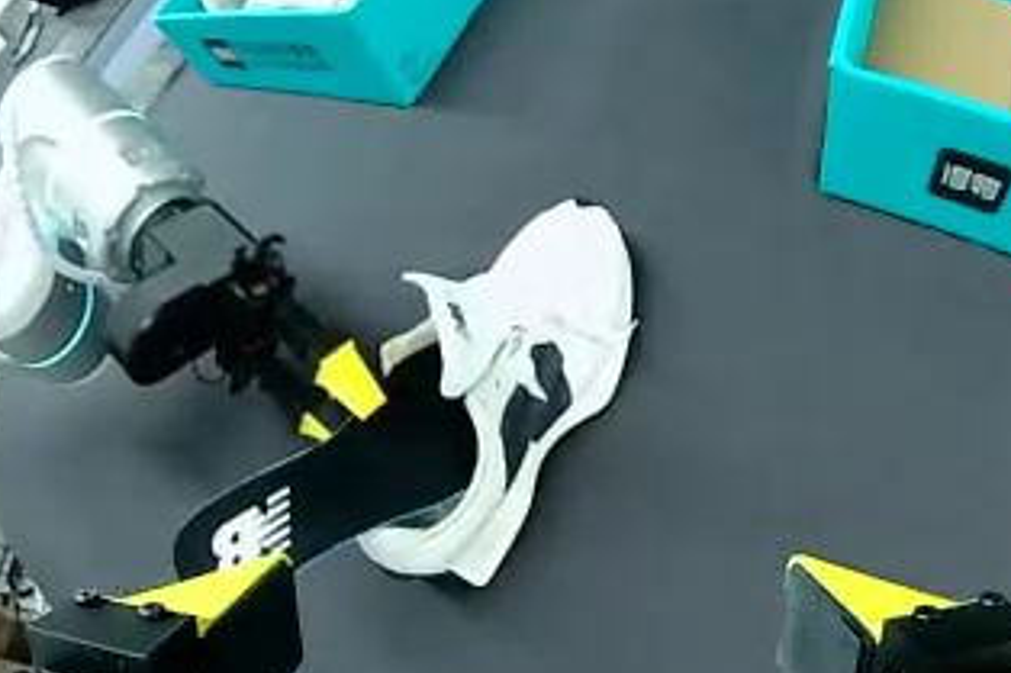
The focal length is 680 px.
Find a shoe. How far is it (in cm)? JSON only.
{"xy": [532, 336], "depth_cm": 42.9}
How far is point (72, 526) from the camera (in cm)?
58.4
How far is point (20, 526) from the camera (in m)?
0.612
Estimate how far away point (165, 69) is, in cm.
86.8
